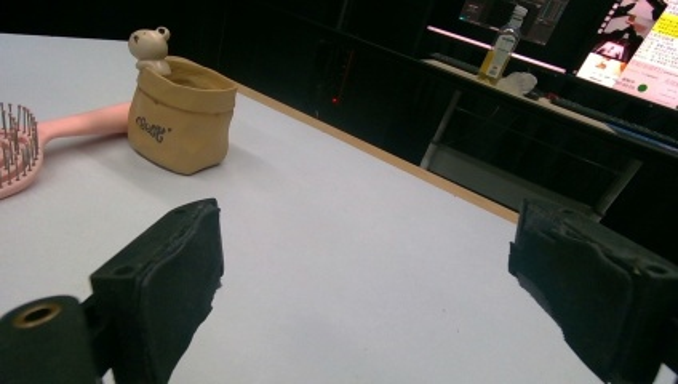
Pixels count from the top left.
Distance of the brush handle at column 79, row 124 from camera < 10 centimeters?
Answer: No
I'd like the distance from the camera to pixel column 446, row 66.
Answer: 135.5 centimeters
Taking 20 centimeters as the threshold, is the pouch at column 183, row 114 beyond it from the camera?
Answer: Yes
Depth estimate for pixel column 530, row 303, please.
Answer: 28.5 centimeters
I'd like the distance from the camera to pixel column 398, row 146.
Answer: 178.2 centimeters
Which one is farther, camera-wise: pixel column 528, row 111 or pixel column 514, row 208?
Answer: Pixel column 514, row 208
